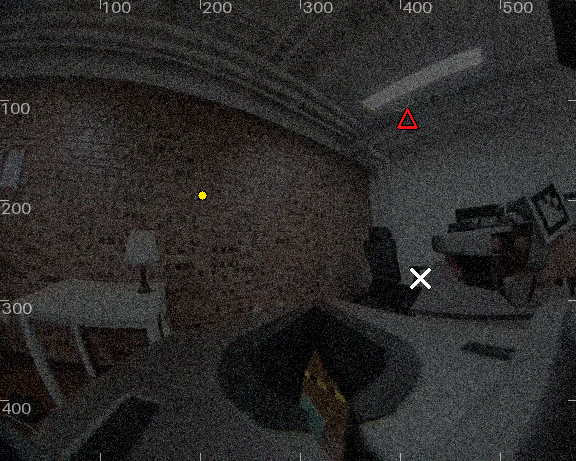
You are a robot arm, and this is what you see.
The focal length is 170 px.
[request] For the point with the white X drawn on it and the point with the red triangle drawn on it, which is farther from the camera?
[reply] point with the white X drawn on it
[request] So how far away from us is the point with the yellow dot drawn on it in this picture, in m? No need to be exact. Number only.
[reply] 1.2
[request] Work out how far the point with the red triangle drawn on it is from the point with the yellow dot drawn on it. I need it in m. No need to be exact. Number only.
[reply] 2.5
